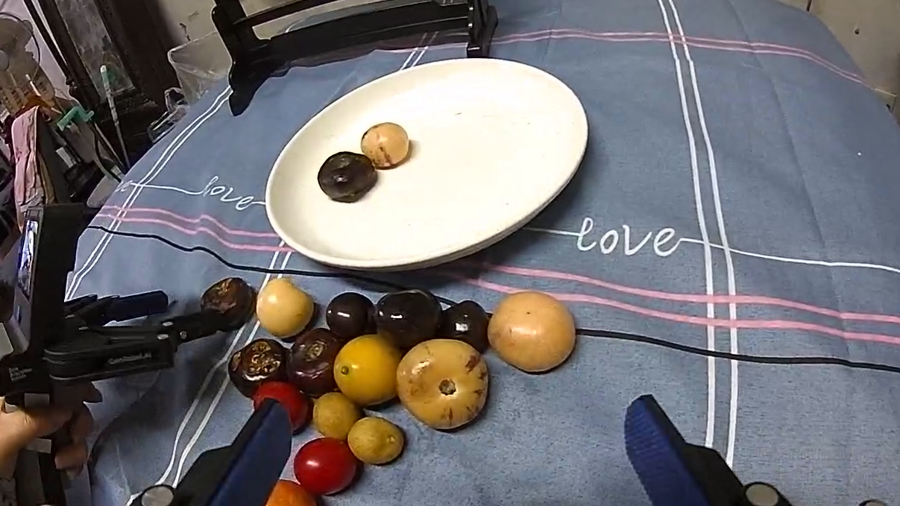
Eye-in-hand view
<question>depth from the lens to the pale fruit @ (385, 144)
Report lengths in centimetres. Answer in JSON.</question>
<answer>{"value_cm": 35.2}</answer>
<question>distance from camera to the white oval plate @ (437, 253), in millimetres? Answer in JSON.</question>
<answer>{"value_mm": 262}</answer>
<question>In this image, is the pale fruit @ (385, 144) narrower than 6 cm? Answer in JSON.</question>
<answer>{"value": true}</answer>
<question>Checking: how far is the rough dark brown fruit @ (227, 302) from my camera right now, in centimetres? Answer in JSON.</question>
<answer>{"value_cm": 30.2}</answer>
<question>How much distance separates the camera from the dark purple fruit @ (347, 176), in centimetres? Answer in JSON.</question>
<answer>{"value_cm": 33.9}</answer>
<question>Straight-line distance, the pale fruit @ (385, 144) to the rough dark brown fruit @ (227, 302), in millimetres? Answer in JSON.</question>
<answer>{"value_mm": 172}</answer>
